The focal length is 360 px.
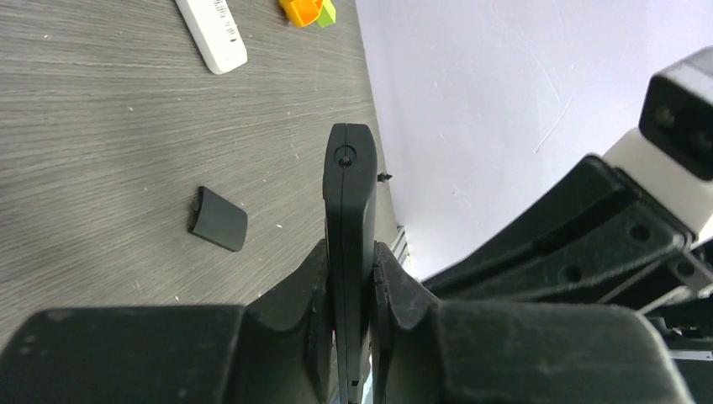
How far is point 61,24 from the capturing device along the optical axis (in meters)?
0.202

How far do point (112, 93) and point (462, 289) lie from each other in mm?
238

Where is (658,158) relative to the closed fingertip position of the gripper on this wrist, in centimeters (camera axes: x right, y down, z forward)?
(14.9, -4.0, 2.3)

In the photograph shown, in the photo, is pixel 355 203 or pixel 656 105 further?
pixel 656 105

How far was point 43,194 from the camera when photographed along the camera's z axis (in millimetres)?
184

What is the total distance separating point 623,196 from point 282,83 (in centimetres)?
35.6

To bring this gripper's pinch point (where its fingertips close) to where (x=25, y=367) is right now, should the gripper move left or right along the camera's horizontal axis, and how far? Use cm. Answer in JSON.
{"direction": "left", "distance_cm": 2.5}

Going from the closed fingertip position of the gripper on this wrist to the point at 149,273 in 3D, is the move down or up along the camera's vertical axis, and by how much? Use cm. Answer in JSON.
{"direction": "down", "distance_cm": 2.7}

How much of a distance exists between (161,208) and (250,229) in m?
0.098

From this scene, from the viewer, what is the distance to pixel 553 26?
0.664 metres

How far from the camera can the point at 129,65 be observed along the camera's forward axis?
0.238 m

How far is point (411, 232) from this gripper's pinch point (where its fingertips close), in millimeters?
721

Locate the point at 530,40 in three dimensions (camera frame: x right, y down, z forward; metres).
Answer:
(0.329, -0.306, 0.680)

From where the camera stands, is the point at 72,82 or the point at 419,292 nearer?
the point at 419,292

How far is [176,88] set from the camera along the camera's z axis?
0.273m

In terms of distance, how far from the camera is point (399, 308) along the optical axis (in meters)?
0.079

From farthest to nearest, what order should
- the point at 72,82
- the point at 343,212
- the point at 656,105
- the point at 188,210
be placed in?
1. the point at 188,210
2. the point at 72,82
3. the point at 656,105
4. the point at 343,212

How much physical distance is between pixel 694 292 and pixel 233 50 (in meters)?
0.338

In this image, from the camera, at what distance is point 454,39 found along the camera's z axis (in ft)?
2.340

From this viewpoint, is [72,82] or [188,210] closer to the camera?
[72,82]

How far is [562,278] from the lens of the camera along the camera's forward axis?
168 millimetres

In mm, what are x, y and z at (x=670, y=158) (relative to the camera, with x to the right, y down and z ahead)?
(148, -21, 170)

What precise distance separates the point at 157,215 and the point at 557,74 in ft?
2.376

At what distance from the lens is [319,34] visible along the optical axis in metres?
0.540

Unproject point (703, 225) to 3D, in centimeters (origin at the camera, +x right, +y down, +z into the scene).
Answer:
(15.2, 1.0, 15.8)

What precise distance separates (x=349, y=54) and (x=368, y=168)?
0.623 meters

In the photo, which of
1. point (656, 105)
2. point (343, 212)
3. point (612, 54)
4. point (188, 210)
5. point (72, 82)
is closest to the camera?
point (343, 212)
